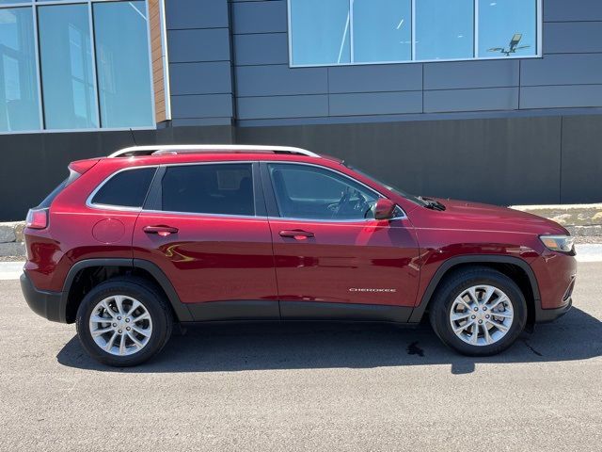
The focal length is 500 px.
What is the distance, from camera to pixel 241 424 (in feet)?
10.7

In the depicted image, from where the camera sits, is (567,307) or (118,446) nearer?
(118,446)

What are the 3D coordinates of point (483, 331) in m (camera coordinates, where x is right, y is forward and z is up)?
(1.51, 4.18, -0.88)

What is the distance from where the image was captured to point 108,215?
4109 mm

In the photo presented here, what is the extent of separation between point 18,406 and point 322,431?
2.16 meters

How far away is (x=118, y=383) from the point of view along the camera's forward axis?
3906 millimetres

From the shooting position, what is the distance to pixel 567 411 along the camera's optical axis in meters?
3.30

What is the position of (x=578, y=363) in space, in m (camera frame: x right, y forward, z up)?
(2.25, 4.08, -1.11)

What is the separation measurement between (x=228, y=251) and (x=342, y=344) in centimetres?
141

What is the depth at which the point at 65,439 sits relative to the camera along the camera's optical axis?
3.10 m

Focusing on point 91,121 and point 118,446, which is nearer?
point 118,446

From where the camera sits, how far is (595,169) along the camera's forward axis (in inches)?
447

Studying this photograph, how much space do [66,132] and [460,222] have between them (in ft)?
33.9

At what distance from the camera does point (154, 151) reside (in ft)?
14.6

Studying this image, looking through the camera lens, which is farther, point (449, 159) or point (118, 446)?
point (449, 159)

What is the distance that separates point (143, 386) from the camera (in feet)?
12.6

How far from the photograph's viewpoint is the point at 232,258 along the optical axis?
407cm

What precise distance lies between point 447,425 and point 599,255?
6417 mm

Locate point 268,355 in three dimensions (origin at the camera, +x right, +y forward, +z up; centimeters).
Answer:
(-28, 440, -113)

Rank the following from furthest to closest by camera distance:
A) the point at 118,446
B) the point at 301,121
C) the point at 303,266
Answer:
the point at 301,121
the point at 303,266
the point at 118,446

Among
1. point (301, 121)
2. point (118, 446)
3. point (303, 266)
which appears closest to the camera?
point (118, 446)

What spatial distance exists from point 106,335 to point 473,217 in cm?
322

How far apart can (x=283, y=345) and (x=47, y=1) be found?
10.8 meters
